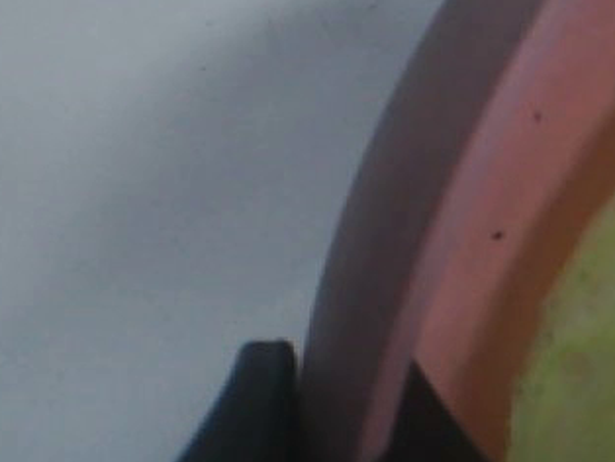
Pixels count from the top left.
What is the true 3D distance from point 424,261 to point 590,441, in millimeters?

53

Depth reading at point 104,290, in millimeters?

281

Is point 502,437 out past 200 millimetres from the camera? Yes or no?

no

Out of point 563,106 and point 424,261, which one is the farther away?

point 563,106

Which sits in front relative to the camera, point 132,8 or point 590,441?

point 590,441

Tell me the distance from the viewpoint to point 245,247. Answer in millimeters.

305

